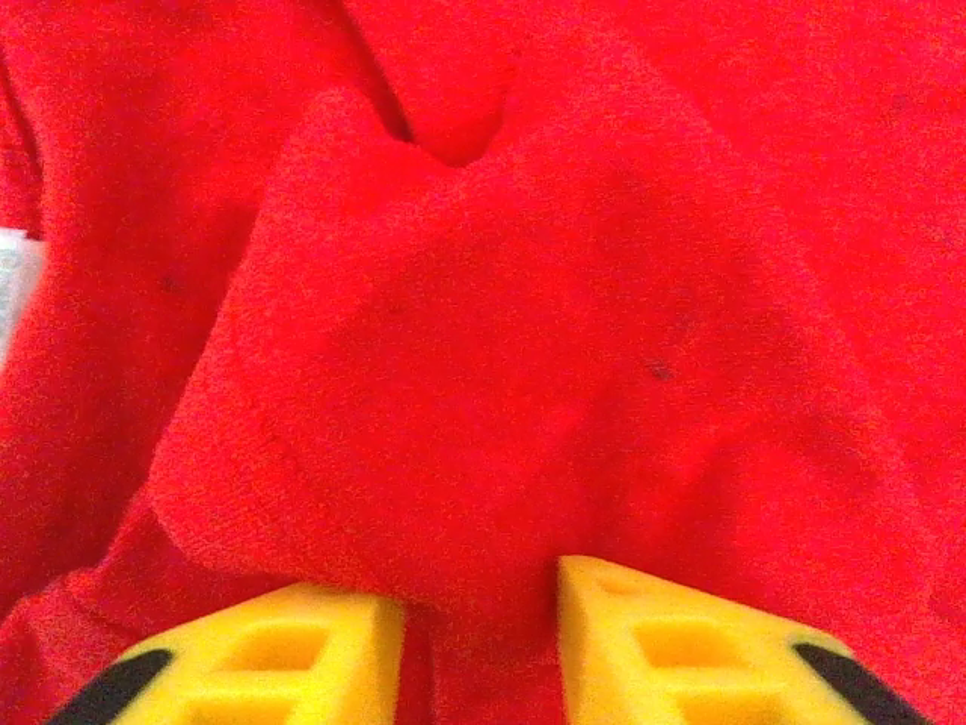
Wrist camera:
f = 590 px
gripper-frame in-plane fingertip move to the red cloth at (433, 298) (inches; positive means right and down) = -0.2, -1.9
